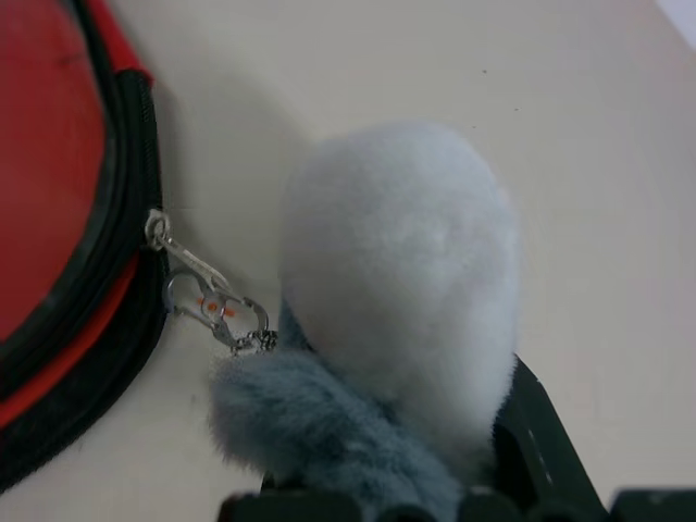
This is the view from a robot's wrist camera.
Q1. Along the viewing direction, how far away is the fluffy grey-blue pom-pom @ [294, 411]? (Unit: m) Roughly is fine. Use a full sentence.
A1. The fluffy grey-blue pom-pom @ [294, 411] lies at roughly 0.06 m from the camera.

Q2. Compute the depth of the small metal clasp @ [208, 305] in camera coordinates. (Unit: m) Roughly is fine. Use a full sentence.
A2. In camera coordinates, the small metal clasp @ [208, 305] has a depth of 0.15 m.

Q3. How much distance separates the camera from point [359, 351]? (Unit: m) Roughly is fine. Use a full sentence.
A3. Point [359, 351] appears at a camera distance of 0.06 m.

